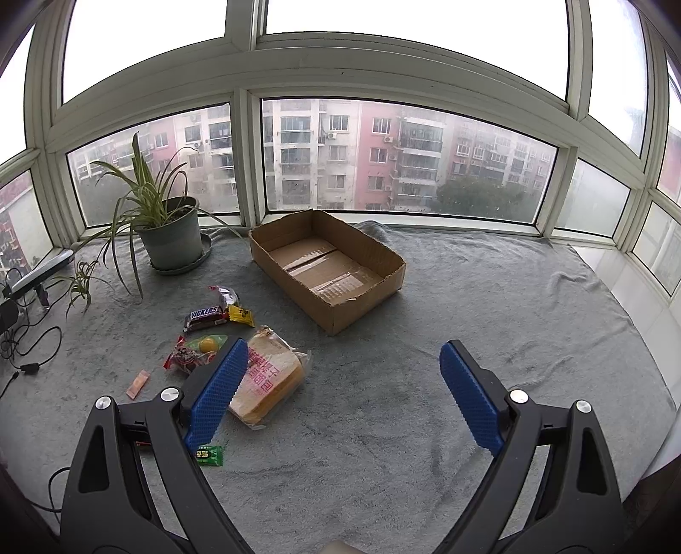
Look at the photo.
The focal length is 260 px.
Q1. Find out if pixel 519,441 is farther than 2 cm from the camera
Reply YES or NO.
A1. YES

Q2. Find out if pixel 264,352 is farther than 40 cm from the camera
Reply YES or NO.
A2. NO

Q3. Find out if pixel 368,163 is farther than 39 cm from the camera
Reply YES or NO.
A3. YES

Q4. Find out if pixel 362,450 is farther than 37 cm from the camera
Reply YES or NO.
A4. NO

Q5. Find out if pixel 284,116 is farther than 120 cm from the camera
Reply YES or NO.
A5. NO

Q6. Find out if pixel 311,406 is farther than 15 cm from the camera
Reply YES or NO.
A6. YES

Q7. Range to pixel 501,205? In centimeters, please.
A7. 65.8

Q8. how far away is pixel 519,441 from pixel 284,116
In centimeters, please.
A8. 61.4

